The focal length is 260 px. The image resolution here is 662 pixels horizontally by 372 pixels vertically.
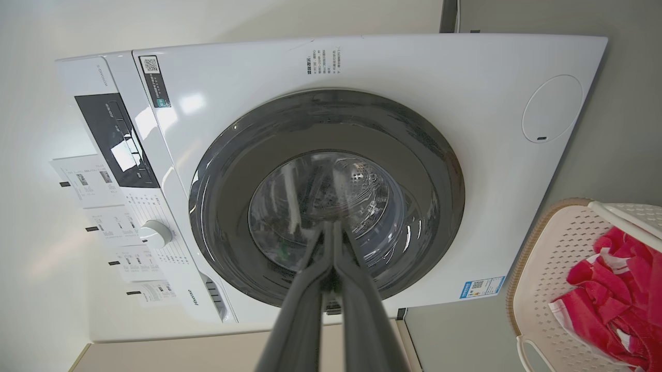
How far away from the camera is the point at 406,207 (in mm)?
497

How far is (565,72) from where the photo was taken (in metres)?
0.400

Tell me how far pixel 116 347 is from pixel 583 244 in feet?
6.718

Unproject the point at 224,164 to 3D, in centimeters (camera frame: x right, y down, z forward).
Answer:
(-16.7, -6.8, 39.4)

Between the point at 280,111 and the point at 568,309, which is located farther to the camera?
the point at 568,309

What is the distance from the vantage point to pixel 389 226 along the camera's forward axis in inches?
21.42

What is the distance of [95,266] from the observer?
3.418ft

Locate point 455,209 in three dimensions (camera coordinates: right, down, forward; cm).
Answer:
(23.7, 0.4, 48.2)

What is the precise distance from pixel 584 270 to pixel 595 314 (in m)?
0.073

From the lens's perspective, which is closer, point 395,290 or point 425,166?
point 425,166

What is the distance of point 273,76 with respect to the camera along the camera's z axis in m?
0.378

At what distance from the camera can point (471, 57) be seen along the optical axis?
37.8 cm

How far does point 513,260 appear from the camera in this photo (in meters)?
0.630

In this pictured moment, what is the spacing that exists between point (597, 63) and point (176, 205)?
0.790m

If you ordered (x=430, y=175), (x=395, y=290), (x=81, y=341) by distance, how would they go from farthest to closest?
(x=81, y=341) → (x=395, y=290) → (x=430, y=175)

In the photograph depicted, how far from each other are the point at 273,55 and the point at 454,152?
13.48 inches

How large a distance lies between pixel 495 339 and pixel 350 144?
788 millimetres

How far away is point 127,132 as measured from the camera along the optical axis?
0.416m

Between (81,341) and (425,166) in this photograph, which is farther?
(81,341)

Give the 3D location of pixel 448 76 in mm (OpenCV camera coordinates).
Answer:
(181, -204, 389)

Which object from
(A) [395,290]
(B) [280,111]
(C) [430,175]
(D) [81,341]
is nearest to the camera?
(B) [280,111]

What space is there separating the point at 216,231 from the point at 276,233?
0.120 m

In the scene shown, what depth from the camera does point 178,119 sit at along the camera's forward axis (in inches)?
15.93
